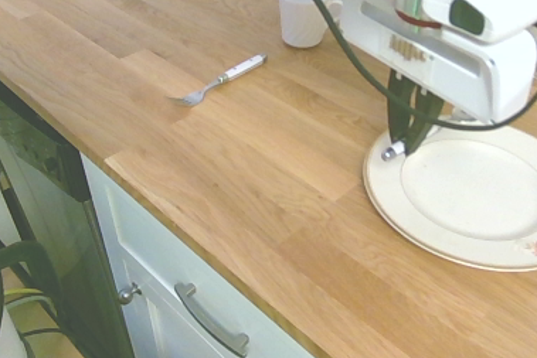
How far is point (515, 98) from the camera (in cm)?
44.7
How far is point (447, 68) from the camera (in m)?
0.477
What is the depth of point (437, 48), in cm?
47.8
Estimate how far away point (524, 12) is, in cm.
41.2
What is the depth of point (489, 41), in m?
0.421
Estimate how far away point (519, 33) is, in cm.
42.9
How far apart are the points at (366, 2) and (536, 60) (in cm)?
16.4
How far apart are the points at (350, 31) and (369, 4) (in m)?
0.041
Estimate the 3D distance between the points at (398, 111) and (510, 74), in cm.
14.8
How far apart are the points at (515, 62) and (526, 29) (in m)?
0.031
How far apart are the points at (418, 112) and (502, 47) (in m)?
0.132
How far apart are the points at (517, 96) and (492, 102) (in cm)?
2.0
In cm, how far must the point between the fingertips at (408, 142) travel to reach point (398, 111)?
4.3
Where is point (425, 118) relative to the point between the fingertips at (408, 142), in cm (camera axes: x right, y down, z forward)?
0.5, -2.3, -4.9
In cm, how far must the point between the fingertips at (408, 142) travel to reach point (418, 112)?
5.6
